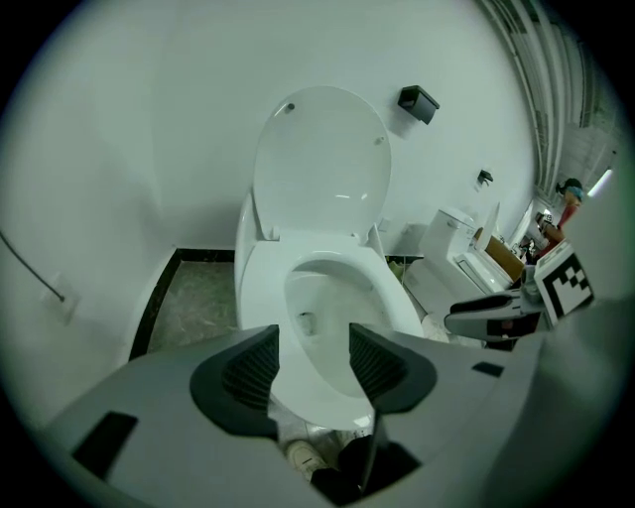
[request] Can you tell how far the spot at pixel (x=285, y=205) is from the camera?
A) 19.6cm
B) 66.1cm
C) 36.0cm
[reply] C)
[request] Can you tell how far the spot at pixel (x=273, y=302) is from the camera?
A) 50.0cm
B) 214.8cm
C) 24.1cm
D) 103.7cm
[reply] C)
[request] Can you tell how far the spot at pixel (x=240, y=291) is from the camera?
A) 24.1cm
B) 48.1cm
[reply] A)
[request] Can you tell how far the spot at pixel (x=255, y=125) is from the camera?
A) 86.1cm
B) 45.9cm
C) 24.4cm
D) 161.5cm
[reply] B)
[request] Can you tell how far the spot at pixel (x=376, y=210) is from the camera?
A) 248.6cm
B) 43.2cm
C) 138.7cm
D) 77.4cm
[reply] B)
